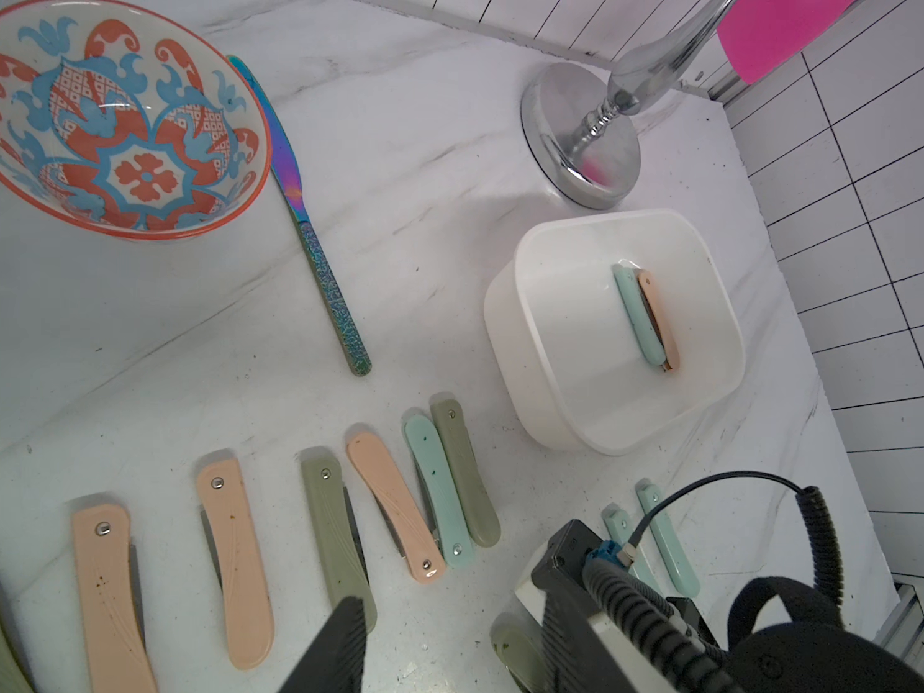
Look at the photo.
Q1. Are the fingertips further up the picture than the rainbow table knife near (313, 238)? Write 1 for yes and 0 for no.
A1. 0.

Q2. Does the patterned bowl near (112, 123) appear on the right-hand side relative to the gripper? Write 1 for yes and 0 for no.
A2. 0

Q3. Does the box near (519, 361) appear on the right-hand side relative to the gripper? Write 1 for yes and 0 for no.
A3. 1

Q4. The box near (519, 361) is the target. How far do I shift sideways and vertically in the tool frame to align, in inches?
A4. Right 2.3 in; down 1.5 in.

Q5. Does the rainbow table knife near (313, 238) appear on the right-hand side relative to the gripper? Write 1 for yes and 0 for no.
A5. 0

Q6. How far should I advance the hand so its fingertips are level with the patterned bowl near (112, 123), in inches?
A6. Around 8.1 in.

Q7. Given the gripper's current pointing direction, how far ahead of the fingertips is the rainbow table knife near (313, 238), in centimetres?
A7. Around 22.8 cm.

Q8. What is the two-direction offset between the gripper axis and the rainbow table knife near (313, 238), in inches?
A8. Left 3.3 in; up 1.5 in.

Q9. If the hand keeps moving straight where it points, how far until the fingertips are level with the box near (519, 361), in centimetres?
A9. Around 20.7 cm.

